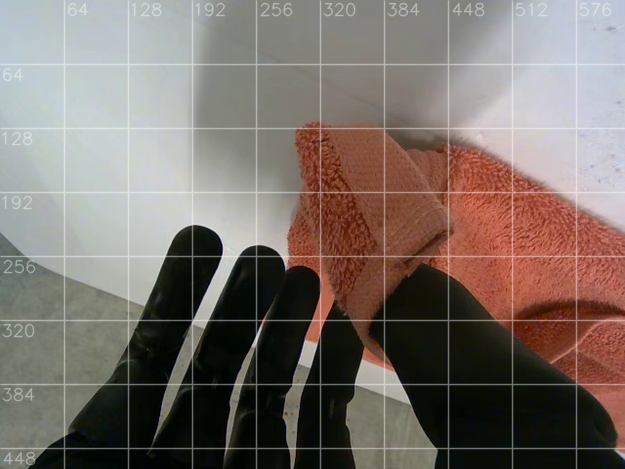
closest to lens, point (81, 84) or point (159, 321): point (159, 321)
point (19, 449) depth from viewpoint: 484 mm
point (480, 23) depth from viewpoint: 106 mm
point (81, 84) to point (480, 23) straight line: 169 mm
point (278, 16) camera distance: 121 mm
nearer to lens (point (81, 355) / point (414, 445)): point (81, 355)
